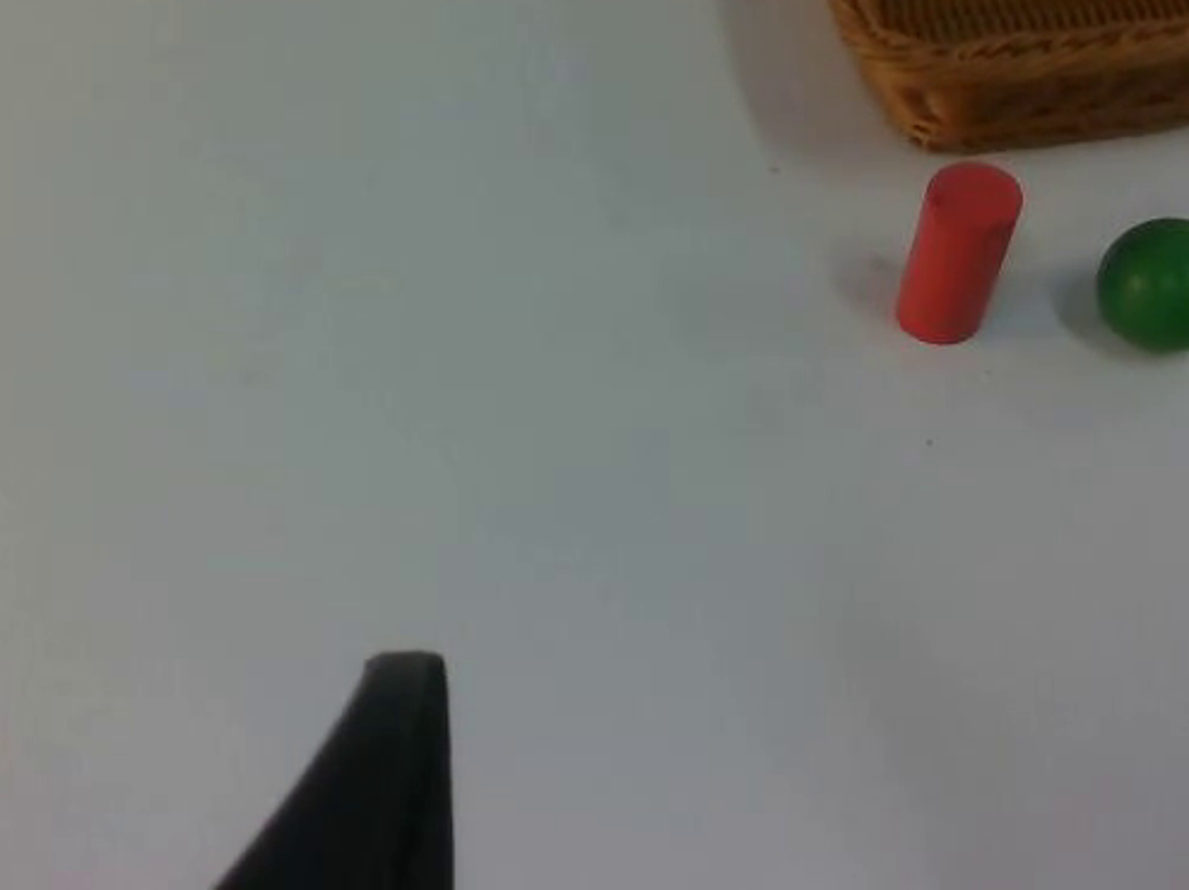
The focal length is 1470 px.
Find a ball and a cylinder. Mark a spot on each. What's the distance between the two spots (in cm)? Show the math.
Ball: pixel (1168, 280), depth: about 48.3 cm
Cylinder: pixel (956, 251), depth: about 47.3 cm
Gap across the image: about 7.2 cm
Depth gap = 48.3 - 47.3 = 1.0 cm
Distance = sqrt(gap across the image^2 + depth gap^2) = sqrt(7.2^2 + 1.0^2) = 7.3 cm
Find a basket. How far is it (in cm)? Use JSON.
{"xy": [1055, 73], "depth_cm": 53.4}
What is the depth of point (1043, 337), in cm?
50.8
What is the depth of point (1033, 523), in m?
0.461
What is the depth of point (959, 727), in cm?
41.9
